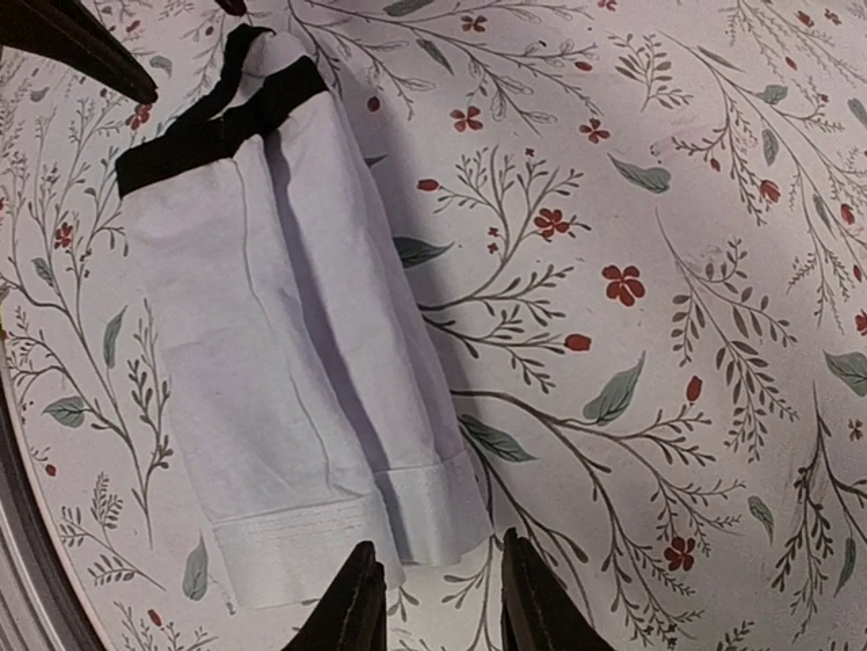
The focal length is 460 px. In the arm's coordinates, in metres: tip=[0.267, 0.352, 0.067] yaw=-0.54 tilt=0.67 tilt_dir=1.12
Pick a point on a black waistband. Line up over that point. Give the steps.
Black waistband: pixel (194, 145)
Going straight down, the gripper lands at: (450, 527)
Error right in the picture ≈ -0.095 m
Error up in the picture ≈ 0.133 m
Picture right, in the arm's axes = (cos(yaw), sin(yaw)) = (cos(-0.54), sin(-0.54)) = (0.858, -0.514)
Picture up, in the arm's axes = (-sin(yaw), cos(yaw)) = (0.514, 0.858)
Move = error right × picture right + error up × picture up = -0.095 × (0.858, -0.514) + 0.133 × (0.514, 0.858) = (-0.013, 0.163) m
Goal = tip + move = (0.267, 0.352) + (-0.013, 0.163) = (0.254, 0.515) m
Distance to move = √((-0.013)² + 0.163²) = 0.164 m
Lined up already (within 0.02 m)? 0.164 ≥ 0.02, so no
